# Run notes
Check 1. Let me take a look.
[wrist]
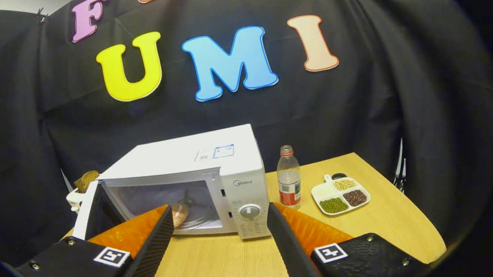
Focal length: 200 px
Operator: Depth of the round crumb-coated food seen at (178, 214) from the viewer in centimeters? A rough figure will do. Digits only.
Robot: 45
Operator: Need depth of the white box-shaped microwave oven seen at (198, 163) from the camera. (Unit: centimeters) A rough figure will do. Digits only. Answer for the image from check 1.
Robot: 38
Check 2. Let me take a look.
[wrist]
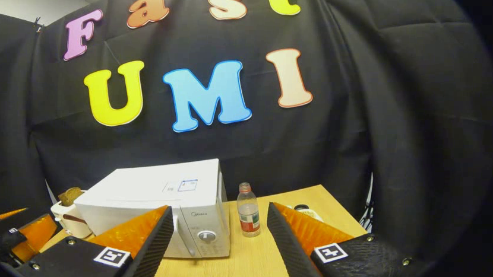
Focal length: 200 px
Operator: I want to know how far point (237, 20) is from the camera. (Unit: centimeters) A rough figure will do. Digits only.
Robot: 73
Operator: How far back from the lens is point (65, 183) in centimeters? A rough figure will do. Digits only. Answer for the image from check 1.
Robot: 62
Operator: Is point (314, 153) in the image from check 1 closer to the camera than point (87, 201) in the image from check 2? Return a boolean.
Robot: false
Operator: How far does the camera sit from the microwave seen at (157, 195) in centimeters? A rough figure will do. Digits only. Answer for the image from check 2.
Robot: 40
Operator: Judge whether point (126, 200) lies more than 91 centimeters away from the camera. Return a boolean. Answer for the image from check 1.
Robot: false
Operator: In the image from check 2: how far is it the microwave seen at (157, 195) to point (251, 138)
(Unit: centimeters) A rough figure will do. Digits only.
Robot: 51
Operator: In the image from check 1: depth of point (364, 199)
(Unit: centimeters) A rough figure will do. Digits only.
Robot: 43
